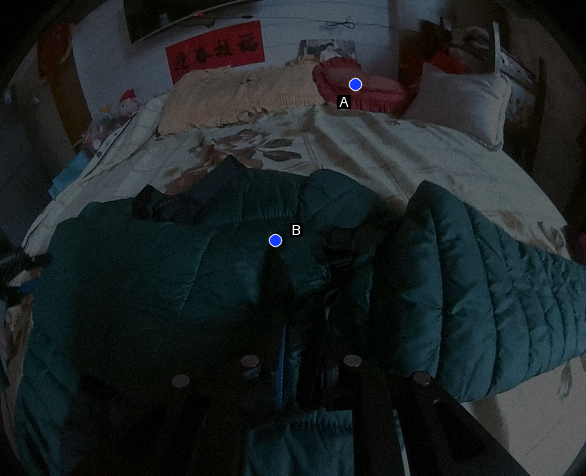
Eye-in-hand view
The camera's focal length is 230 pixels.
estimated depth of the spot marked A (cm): 59
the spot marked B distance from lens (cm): 15
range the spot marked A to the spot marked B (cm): 77
